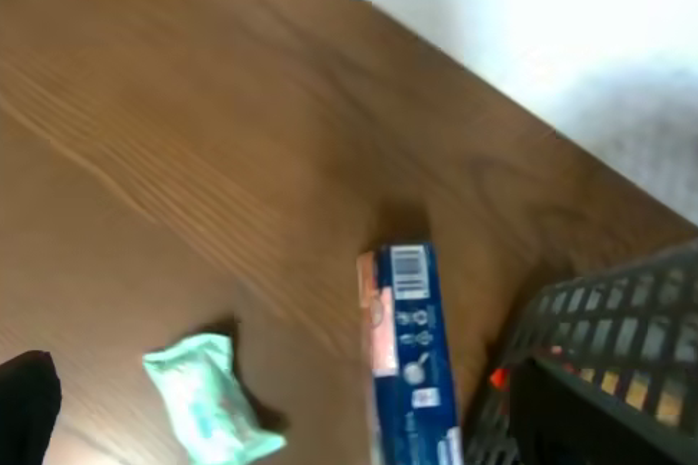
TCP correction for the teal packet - left: 5.2 centimetres and down: 26.4 centimetres
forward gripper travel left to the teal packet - 19.5 centimetres
